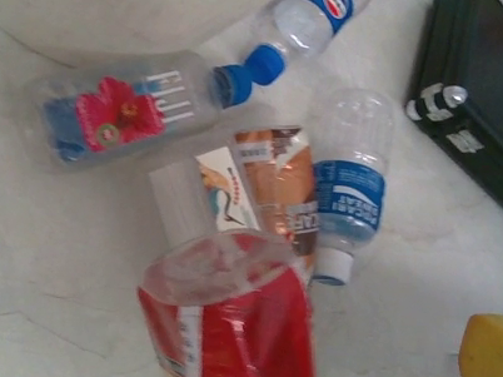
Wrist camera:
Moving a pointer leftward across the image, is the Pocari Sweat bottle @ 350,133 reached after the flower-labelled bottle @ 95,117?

no

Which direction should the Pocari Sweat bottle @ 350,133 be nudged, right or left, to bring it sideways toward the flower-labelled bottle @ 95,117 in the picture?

left

